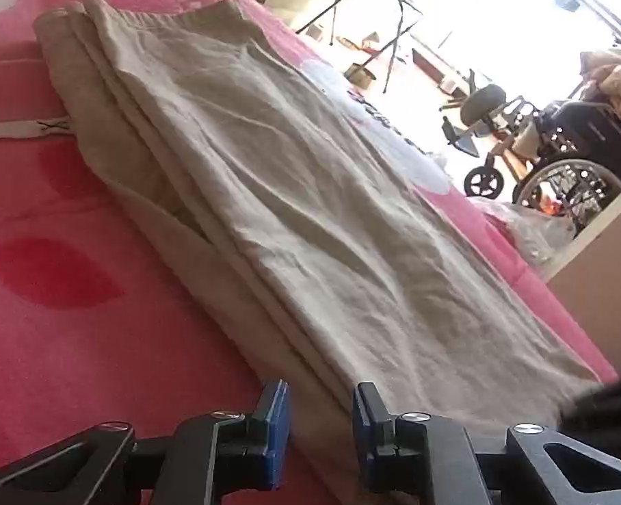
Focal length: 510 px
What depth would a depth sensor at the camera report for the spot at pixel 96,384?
about 17.2cm
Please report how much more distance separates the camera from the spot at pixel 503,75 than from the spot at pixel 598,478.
about 280.6cm
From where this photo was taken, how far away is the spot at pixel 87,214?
about 22.6cm
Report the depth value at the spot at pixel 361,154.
about 35.6cm
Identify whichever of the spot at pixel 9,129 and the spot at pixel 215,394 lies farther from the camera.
the spot at pixel 9,129
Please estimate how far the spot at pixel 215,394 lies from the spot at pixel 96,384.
about 4.8cm
